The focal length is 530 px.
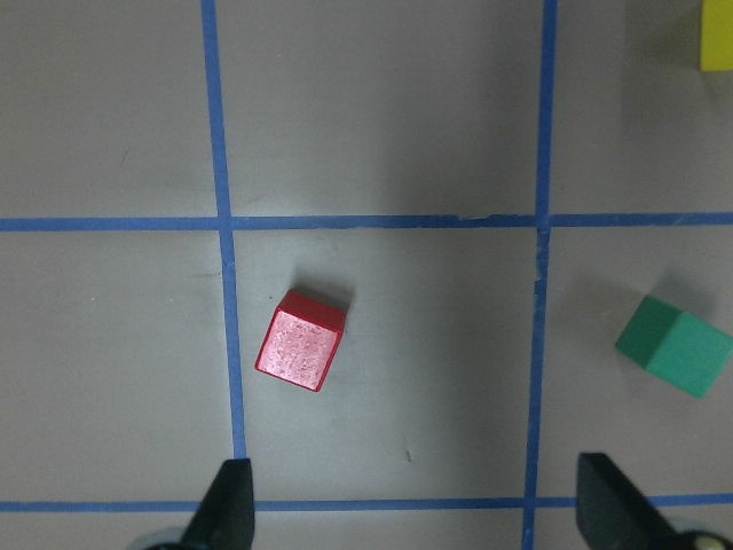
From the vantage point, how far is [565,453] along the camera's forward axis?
415 mm

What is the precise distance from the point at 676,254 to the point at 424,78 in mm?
221

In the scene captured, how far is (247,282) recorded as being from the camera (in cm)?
38.2

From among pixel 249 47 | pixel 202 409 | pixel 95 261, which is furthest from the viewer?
pixel 202 409

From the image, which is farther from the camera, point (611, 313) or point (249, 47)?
point (611, 313)

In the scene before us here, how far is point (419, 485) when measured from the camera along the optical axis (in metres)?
0.420

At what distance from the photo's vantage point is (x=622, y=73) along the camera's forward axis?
35.6 centimetres

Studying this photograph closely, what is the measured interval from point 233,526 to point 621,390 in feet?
1.175

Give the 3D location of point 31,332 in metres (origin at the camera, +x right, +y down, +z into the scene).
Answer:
(-0.250, 0.043, 0.388)

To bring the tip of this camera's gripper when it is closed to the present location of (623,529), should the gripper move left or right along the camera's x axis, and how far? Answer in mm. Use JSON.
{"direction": "right", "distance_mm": 44}

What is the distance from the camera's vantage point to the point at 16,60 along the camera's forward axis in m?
0.348

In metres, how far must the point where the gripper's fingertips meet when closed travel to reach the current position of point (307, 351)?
0.215

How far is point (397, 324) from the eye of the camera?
39.0 cm

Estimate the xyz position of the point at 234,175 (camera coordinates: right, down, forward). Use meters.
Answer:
(-0.095, -0.068, 0.366)

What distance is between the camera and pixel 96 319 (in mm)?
386

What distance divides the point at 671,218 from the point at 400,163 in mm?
198

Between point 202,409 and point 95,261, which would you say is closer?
point 95,261

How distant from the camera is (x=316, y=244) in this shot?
1.236 feet

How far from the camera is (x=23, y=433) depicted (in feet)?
1.326

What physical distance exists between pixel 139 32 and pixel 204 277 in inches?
6.60

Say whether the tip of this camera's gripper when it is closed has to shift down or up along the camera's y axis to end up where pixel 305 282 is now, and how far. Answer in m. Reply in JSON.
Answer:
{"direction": "up", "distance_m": 0.052}

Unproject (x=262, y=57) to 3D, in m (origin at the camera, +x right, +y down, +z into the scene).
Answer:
(-0.072, -0.143, 0.350)

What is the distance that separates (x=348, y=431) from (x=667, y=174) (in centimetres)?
29.7

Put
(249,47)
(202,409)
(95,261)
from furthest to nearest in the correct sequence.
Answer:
(202,409) → (95,261) → (249,47)

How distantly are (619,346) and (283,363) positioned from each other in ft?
0.814

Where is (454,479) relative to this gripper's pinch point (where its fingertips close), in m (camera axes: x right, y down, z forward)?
(0.054, 0.104, 0.260)

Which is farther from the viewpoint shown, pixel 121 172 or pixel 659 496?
pixel 659 496
